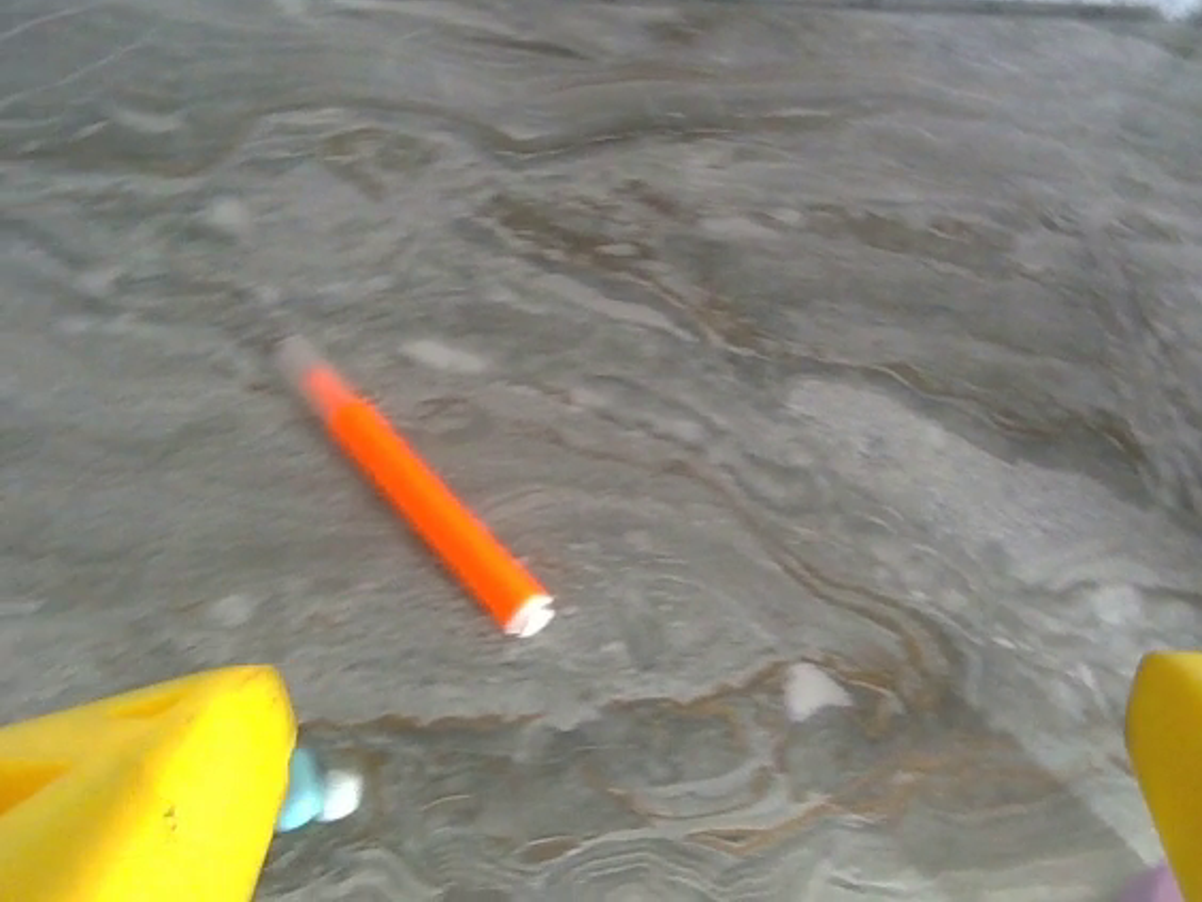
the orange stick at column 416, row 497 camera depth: 26.7cm
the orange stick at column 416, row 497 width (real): 1.8cm
